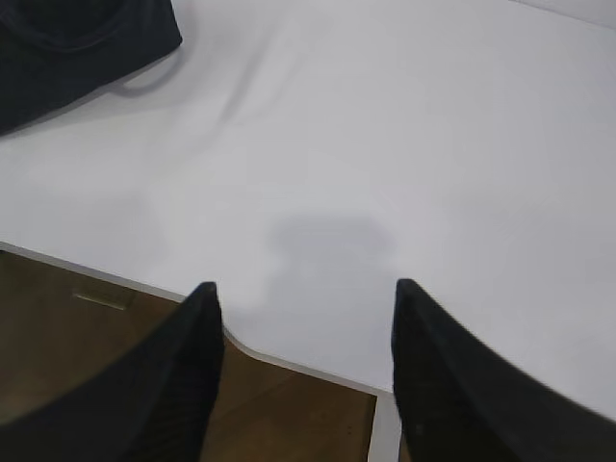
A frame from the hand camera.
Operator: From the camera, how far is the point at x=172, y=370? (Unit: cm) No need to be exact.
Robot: 8 cm
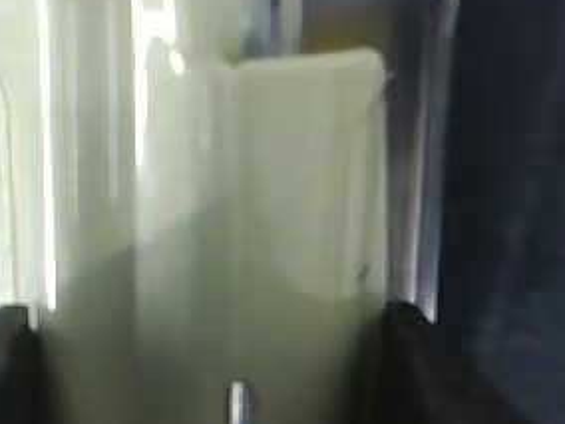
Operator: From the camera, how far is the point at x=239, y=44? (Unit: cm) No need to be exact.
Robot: 9 cm
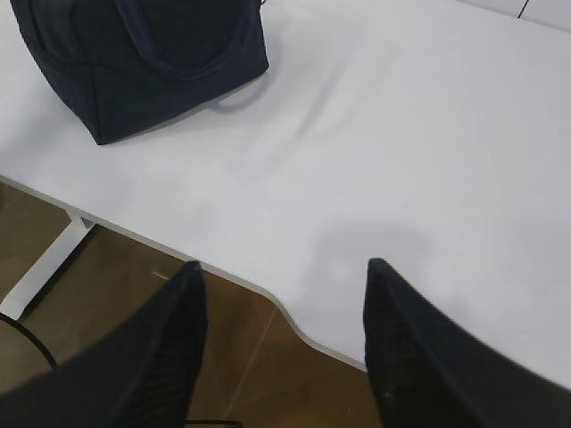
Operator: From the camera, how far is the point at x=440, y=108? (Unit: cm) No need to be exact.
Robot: 54 cm
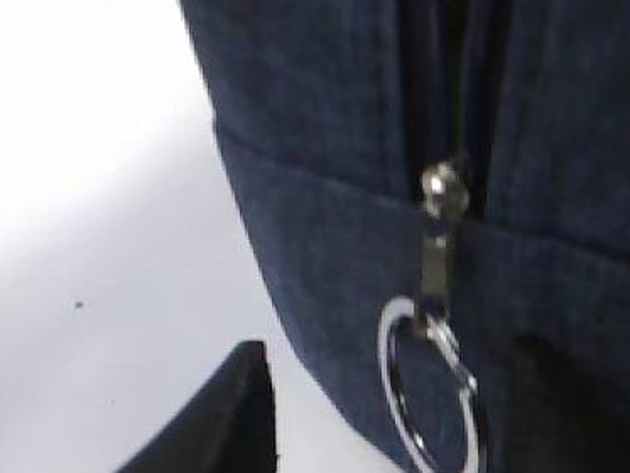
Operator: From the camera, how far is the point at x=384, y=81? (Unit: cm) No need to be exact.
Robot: 10 cm
